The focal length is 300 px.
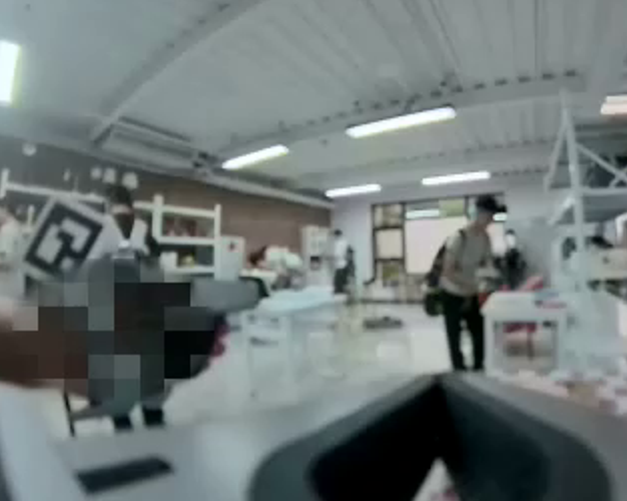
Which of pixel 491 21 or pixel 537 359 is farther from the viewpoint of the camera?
pixel 537 359

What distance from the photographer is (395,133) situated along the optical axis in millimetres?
3997

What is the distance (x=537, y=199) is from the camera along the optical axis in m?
3.938

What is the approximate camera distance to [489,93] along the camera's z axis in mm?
2399

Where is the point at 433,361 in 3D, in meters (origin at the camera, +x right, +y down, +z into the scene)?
(1.180, 1.203, 2.902)

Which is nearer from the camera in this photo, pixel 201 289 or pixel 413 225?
pixel 201 289

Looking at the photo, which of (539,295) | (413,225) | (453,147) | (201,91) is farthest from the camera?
(413,225)

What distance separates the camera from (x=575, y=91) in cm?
182.6

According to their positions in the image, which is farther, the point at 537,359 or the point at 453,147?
the point at 453,147

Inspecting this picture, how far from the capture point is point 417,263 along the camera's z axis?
4.840 m

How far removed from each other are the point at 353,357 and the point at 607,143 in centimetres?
328.4

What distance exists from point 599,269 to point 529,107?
2780 millimetres

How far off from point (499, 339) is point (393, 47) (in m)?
2.840

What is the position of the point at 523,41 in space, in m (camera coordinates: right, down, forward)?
(1.556, -1.756, 1.686)

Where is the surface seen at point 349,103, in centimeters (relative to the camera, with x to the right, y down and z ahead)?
(32.6, -168.3, 327.0)

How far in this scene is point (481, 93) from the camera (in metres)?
2.453

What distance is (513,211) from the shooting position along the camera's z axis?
13.771 ft

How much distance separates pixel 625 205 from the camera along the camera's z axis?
1.217m

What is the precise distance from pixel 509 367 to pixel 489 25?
305.4 centimetres

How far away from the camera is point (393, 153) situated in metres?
4.742

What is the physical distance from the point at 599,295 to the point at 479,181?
302.7 cm

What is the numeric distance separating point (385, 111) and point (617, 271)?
2.949 metres

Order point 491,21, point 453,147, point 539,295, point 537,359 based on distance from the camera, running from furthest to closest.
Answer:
point 453,147 → point 537,359 → point 539,295 → point 491,21
